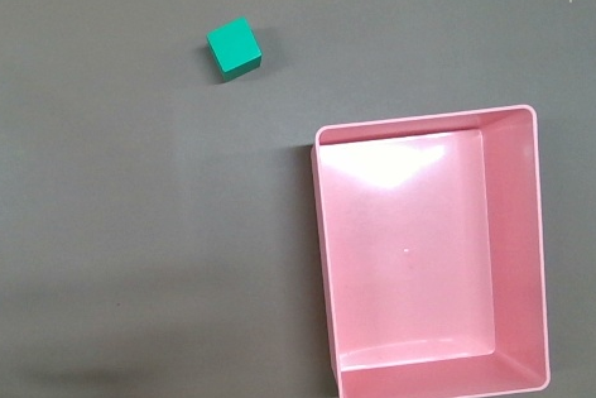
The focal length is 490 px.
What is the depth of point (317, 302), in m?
0.645
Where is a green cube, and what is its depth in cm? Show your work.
Position in the image: (232, 42)
Opposite edges: (224, 25), (245, 73)
Apparent span = √((245 - 224)² + (73 - 25)²) = 52 px
Actual span ≈ 5.8 cm
Depth = focal length · actual span / apparent span = 490 · 5.8 / 52 = 54.7 cm
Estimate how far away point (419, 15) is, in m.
0.607
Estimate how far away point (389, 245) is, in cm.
63.9
